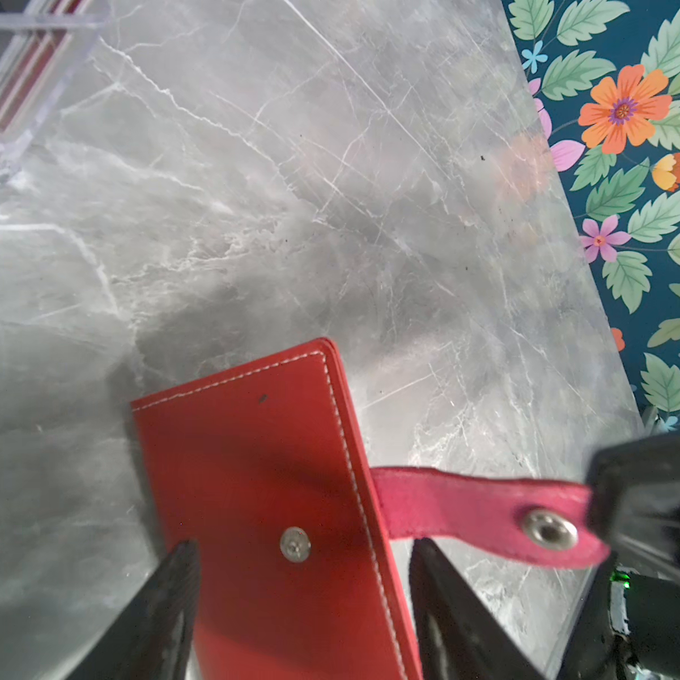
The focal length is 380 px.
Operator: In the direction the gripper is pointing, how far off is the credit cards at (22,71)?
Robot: about 5.7 centimeters
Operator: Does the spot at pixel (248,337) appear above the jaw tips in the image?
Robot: yes
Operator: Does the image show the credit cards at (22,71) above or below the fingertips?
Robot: above
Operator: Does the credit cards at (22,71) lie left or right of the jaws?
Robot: left
